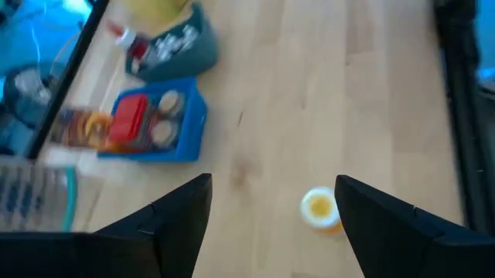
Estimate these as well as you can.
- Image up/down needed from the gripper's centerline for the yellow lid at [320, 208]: down
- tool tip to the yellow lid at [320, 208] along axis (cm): 4.7
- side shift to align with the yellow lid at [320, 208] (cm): 3.8 right
